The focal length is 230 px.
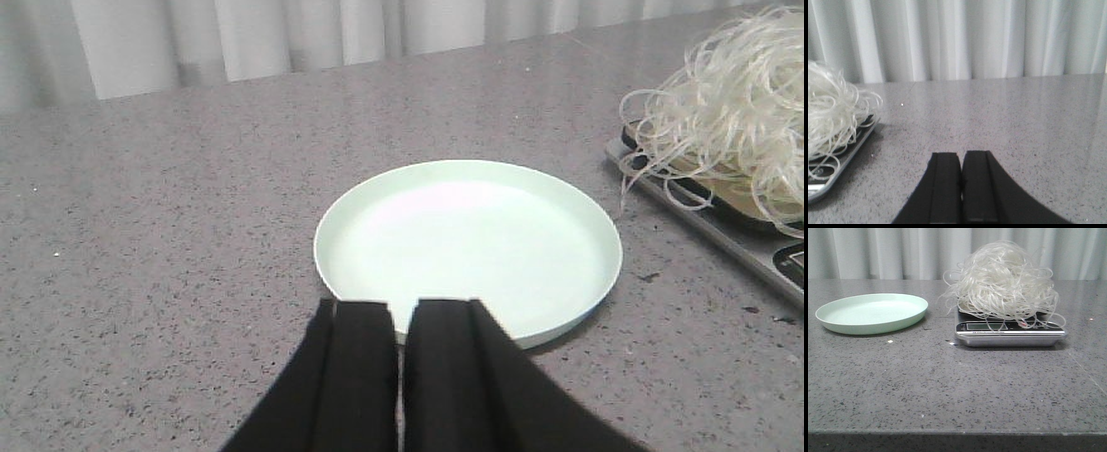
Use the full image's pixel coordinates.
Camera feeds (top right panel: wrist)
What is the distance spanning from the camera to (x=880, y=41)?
664mm

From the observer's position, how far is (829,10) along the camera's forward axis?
0.637 m

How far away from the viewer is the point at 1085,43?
26.20 inches

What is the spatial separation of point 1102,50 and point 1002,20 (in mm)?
299

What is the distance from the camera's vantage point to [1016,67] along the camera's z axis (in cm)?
68.7

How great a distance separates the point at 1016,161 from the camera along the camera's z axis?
0.293 metres

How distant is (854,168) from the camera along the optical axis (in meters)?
0.298

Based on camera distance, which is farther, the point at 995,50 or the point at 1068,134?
the point at 995,50

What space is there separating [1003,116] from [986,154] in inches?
12.88

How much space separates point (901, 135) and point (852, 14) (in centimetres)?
45.7

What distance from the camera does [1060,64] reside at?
68.4 centimetres

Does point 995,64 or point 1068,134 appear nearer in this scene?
point 1068,134

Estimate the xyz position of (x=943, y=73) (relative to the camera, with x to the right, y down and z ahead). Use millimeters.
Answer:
(-38, -102, 707)

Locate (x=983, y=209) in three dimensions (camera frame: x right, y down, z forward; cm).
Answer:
(0.9, 3.2, 7.2)

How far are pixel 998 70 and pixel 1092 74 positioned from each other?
268 mm

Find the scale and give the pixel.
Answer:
[836, 161]

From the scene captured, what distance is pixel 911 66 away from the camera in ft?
2.282

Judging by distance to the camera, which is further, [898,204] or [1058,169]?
[1058,169]
